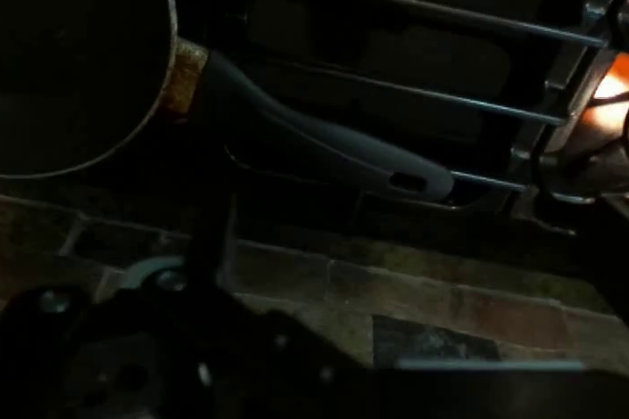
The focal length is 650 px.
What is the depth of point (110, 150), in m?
0.343
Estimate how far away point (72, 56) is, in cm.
35.5
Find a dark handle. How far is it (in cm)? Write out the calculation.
Location: (345, 154)
Edge pixels: (197, 83), (428, 200)
Size in the image = √((428 - 197)² + (200 - 83)²) = 259 px
Real size ≈ 13.4 cm
Distance from the camera = focal length · real size / size in the image = 650 · 13.4 / 259 = 33.6 cm
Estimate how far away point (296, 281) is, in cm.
48.8
